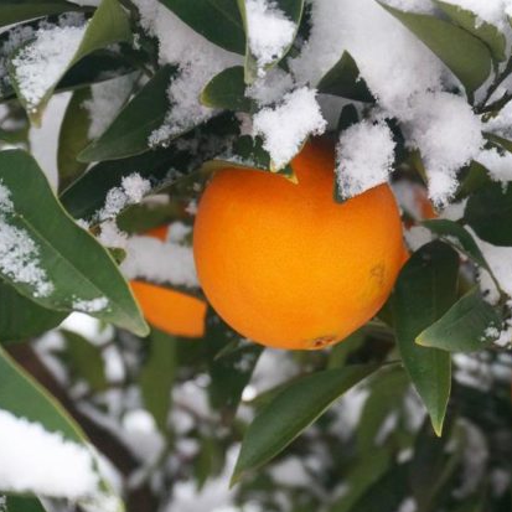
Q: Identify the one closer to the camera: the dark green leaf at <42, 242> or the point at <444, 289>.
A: The dark green leaf at <42, 242>
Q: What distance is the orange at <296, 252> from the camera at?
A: 554 mm
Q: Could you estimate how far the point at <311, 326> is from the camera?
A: 568 mm
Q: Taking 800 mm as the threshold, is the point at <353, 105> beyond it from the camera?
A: No
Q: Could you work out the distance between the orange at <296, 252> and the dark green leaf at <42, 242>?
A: 107 mm
